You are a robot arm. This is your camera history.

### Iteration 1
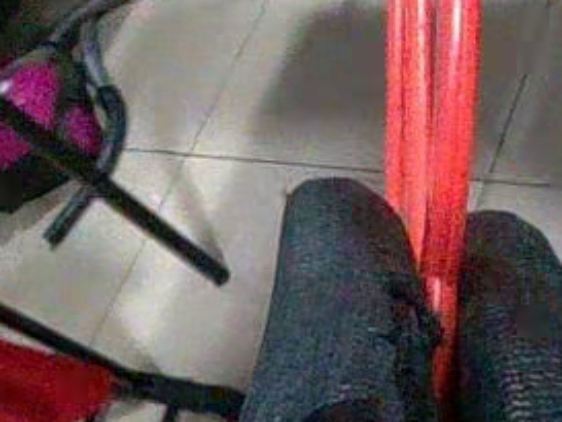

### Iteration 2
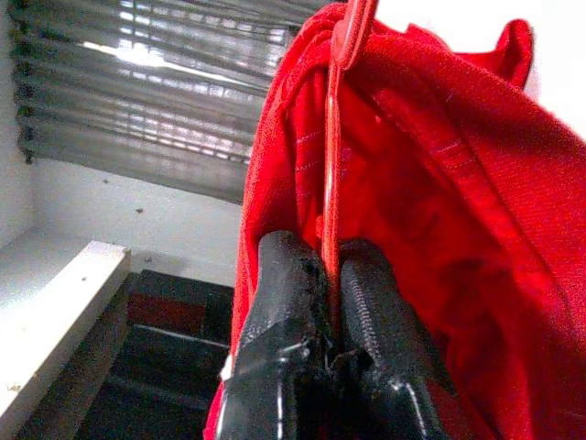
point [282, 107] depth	107 millimetres
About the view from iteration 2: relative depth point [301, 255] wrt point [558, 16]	-116 millimetres
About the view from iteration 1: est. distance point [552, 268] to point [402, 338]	20 millimetres
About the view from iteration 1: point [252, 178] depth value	1181 millimetres
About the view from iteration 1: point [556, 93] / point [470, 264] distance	887 millimetres
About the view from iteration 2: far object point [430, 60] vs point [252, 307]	point [430, 60]
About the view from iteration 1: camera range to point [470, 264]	79 millimetres
